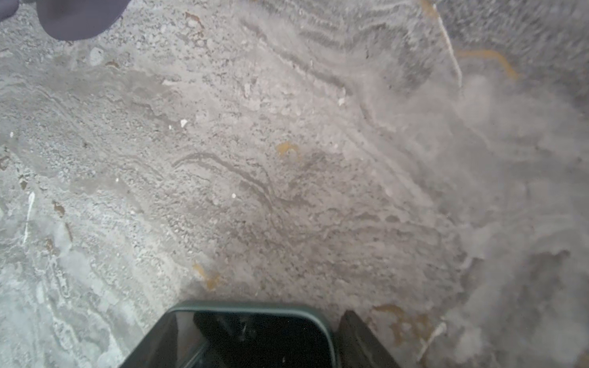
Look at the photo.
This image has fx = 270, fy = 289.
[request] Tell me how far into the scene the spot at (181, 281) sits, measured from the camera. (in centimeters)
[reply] The spot at (181, 281) sits about 11.6 centimeters away.
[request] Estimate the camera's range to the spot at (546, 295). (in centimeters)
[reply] 9.4 centimeters or so.
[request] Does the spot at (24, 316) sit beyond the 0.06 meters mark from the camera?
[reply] yes
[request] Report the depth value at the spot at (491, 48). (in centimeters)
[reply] The camera is 9.9 centimeters from the spot at (491, 48).
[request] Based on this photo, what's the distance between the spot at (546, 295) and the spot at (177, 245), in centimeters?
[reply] Roughly 13.2 centimeters.
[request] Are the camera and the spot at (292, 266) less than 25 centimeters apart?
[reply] yes
